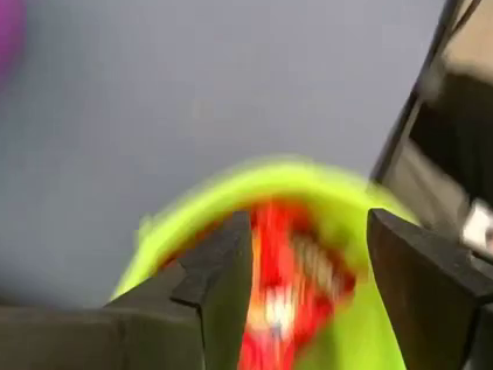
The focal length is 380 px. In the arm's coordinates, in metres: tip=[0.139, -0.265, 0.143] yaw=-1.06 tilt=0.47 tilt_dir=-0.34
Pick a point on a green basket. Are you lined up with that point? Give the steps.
Green basket: pixel (242, 187)
Where the gripper would land: (205, 182)
Gap right in the image ≈ -0.007 m (measured in the arm's xy plane; from this camera angle, the point appears right of the landing spot)
Gap up in the image ≈ 0.008 m
Image right, in the arm's axes = (cos(yaw), sin(yaw)) = (cos(-1.06), sin(-1.06)) = (0.489, -0.872)
Image up, in the arm's axes = (-sin(yaw), cos(yaw)) = (0.872, 0.489)
Move = gap right × image right + gap up × image up = -0.007 × (0.489, -0.872) + 0.008 × (0.872, 0.489) = (0.004, 0.010) m
New position = tip + move = (0.139, -0.265) + (0.004, 0.010) = (0.143, -0.255) m
Length of the move = √(0.004² + 0.010²) = 0.011 m
Lined up (within 0.02 m)? 0.011 < 0.02, so yes
